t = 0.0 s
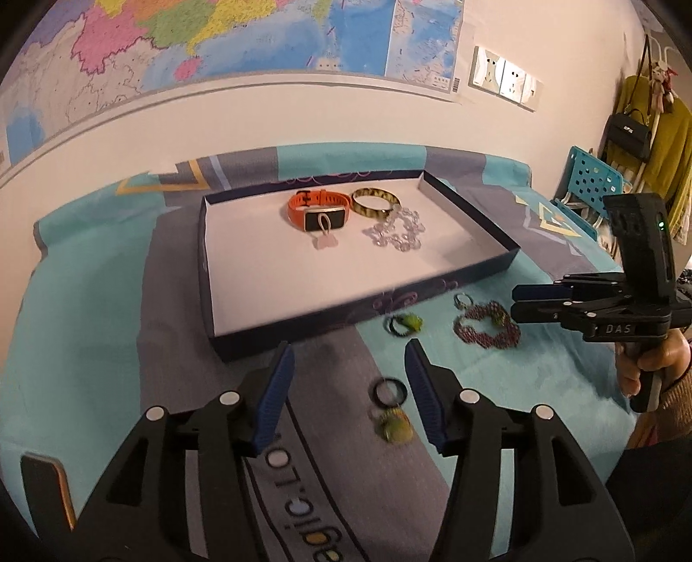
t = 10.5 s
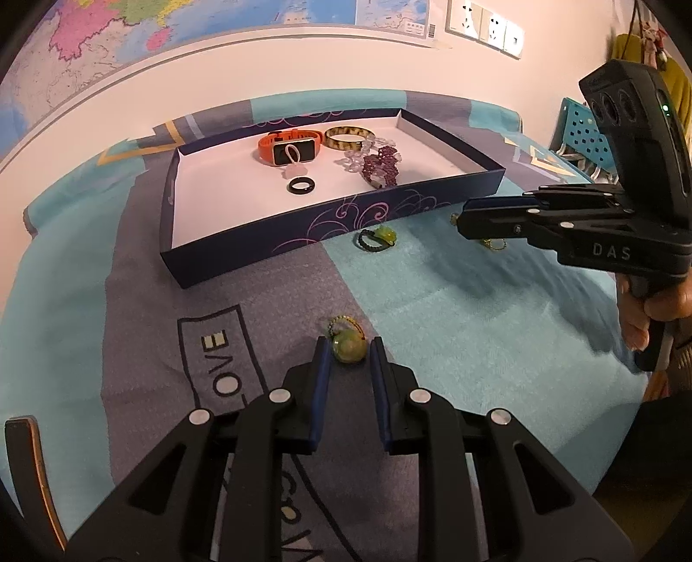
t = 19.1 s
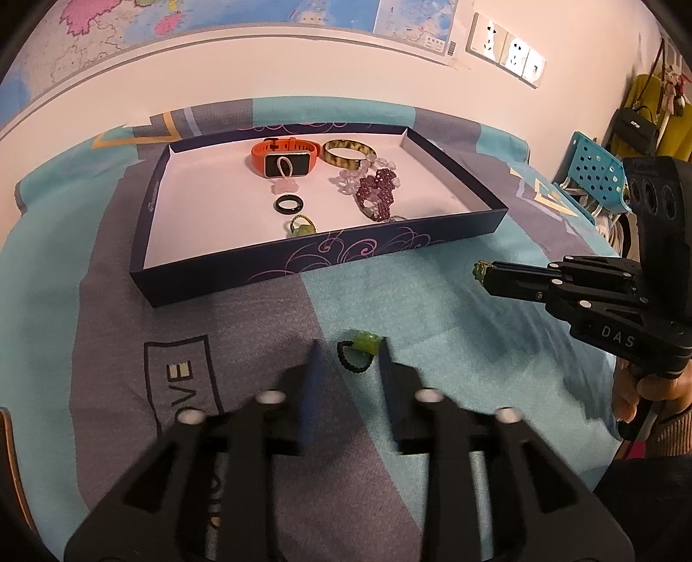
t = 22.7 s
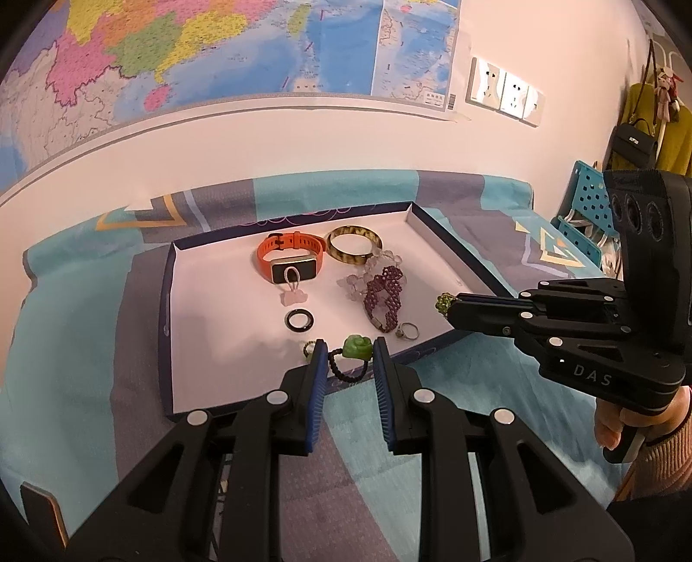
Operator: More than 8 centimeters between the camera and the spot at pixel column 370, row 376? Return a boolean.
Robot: true
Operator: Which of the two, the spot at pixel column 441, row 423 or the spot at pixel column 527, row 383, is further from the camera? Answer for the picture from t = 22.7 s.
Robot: The farther one is the spot at pixel column 527, row 383.
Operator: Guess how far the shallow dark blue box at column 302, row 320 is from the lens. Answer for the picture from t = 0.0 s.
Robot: 15.9 centimeters or so.
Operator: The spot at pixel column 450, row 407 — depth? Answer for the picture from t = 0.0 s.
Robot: That's 7.3 centimeters.
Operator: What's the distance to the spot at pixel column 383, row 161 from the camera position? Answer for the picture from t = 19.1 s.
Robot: 25.5 centimeters.
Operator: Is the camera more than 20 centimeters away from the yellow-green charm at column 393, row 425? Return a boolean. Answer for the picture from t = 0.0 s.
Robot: false
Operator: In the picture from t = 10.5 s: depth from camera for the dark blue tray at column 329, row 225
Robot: Depth: 16.8 centimeters.
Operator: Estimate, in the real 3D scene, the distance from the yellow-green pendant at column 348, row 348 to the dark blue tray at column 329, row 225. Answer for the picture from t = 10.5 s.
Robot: Roughly 8.3 centimeters in a straight line.
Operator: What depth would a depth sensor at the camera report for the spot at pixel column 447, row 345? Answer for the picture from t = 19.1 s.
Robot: Maybe 15.0 centimeters.
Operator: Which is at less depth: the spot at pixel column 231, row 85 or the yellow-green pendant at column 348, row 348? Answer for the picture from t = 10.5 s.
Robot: It looks like the yellow-green pendant at column 348, row 348 is nearer.
